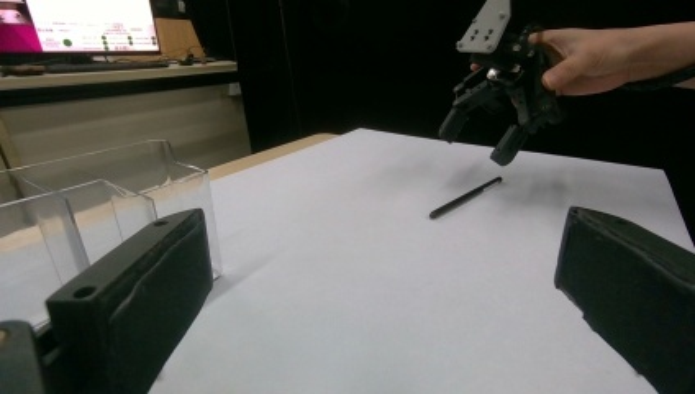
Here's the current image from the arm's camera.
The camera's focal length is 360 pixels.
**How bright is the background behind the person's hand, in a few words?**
Very dark, almost black.

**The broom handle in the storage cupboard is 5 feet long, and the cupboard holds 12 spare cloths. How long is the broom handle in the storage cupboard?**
The broom handle is 5 feet long.

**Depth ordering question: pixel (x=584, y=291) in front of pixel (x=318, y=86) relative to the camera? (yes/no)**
yes

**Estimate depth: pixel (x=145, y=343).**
6.3 centimeters

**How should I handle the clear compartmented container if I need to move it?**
Lift it gently with support from below, since clear rigid walls like these could crack or scratch if knocked.

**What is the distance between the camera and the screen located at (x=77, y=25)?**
155.0 centimeters

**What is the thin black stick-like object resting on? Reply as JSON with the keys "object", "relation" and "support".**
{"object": "thin black stick-like object", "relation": "on", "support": "white tabletop surface"}

